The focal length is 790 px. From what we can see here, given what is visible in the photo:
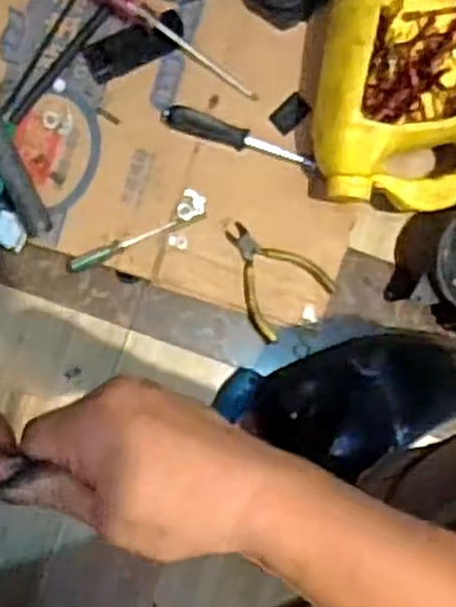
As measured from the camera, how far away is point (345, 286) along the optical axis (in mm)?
820

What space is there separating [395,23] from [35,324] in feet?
1.479

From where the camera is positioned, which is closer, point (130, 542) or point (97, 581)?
point (130, 542)

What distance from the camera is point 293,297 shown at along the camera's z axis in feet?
2.618

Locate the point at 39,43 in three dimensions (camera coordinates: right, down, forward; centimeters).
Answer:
(-18.6, -25.3, 80.4)

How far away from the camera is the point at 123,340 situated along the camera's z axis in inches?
30.81

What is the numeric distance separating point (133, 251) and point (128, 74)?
17.2 centimetres

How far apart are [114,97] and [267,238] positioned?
20.3 cm

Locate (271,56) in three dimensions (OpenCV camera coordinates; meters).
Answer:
(0.041, -0.240, 0.823)

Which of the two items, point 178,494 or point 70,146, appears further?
point 70,146

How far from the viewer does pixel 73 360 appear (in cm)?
77.4

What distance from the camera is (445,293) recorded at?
76.6cm

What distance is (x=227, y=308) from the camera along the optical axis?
0.795 meters

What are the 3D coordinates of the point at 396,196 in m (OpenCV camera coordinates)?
(0.157, -0.098, 0.778)

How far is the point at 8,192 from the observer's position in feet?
2.482

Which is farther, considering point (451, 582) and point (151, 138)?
point (151, 138)

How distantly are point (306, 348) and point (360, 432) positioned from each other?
0.342 feet

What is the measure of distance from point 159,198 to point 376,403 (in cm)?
28.7

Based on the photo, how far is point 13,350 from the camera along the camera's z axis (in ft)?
2.495

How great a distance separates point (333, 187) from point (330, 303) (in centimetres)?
11.9

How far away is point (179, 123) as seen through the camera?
30.66 inches
